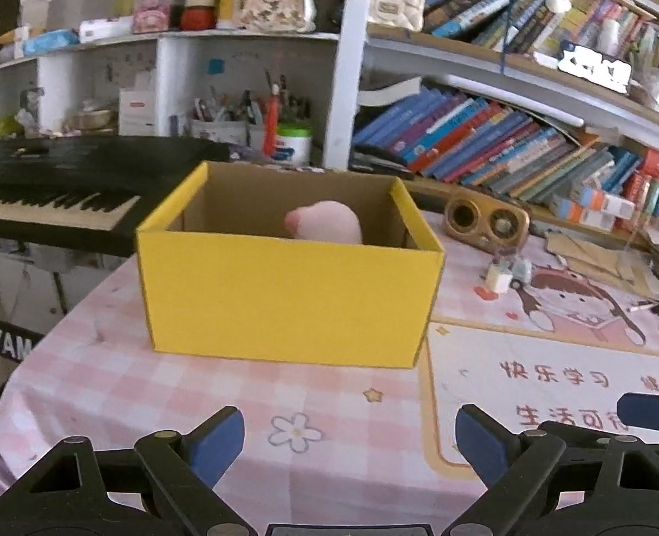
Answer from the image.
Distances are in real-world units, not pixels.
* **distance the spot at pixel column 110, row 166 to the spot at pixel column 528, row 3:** 856 mm.
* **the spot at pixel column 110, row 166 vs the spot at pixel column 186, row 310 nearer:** The spot at pixel column 186, row 310.
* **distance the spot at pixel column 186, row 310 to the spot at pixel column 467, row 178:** 661 mm.
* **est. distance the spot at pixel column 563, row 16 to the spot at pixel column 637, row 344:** 633 mm.
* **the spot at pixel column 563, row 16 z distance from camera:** 613 mm.
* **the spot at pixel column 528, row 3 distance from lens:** 622 mm.
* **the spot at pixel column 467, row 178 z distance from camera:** 802 mm.
